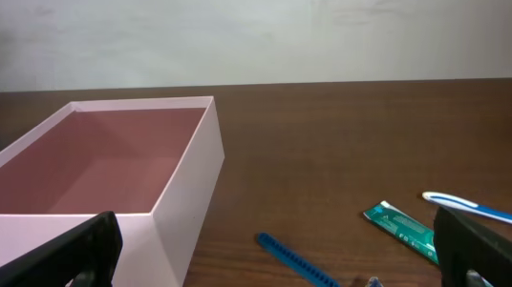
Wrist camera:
If the arm is centered on the blue comb and needs to be centered on the toothpaste, does it move left or right in the camera view? Answer: Right.
Of the toothpaste and the blue comb, how many sit further left in the photo than the blue comb: one or none? Answer: None.
